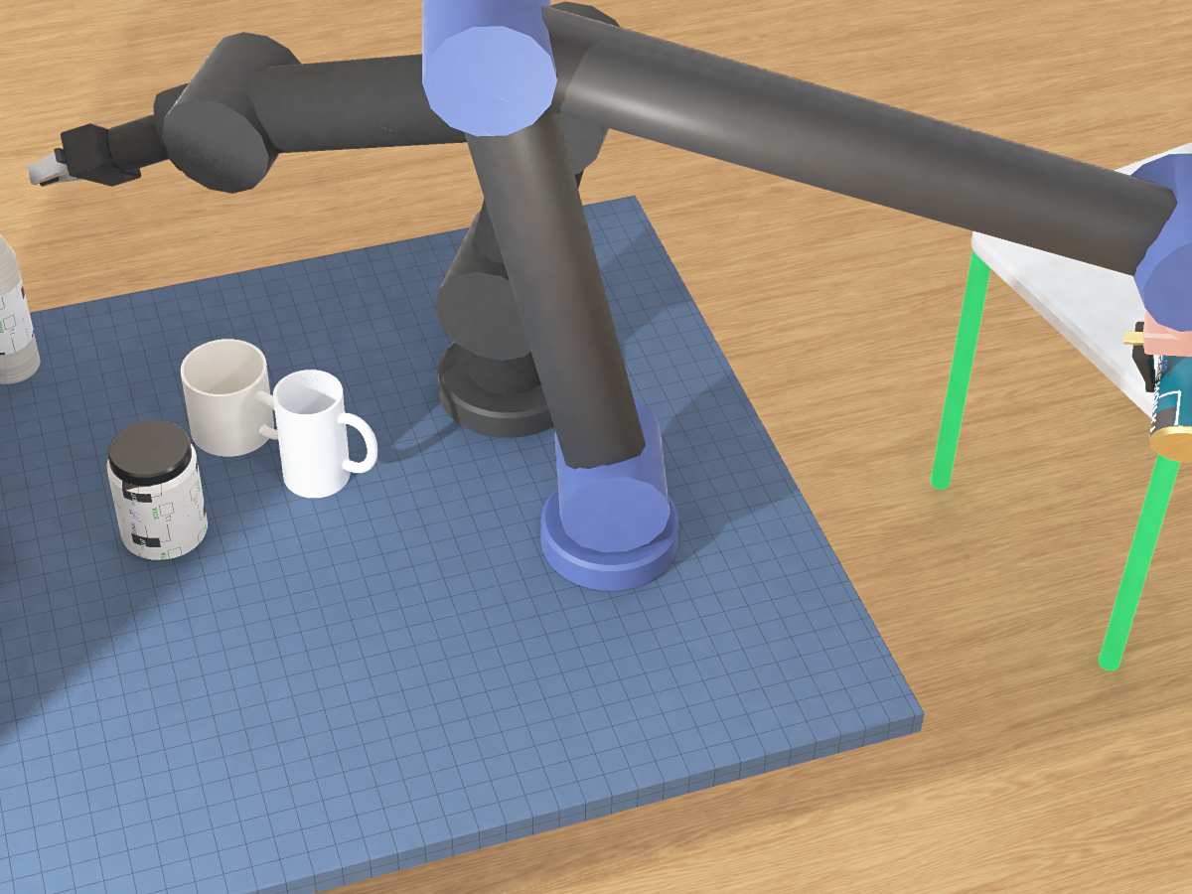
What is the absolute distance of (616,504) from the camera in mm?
1888

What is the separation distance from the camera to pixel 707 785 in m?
1.83

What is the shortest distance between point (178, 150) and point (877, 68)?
1.98m

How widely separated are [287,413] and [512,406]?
0.24 metres

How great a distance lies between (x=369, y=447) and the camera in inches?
78.65

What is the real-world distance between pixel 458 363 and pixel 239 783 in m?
0.53

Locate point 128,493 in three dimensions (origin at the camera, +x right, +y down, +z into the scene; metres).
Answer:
(-0.428, 0.042, 1.910)

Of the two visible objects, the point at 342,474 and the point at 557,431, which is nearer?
the point at 557,431

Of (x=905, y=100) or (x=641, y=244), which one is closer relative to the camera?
(x=641, y=244)

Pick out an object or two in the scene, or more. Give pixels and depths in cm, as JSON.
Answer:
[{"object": "mug", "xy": [233, 412], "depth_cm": 203.7}]

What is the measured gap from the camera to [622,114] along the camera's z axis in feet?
5.23

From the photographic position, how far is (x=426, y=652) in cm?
190.2

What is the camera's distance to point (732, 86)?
1.59 metres

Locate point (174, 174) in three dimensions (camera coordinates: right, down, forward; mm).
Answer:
(-705, -456, 3486)

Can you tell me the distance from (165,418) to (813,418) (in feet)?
4.05

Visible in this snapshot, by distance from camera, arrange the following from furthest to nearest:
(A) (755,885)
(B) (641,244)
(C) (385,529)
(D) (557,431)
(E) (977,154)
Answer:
1. (A) (755,885)
2. (B) (641,244)
3. (C) (385,529)
4. (D) (557,431)
5. (E) (977,154)

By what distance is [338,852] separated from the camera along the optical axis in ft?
5.73

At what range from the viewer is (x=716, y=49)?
148.58 inches
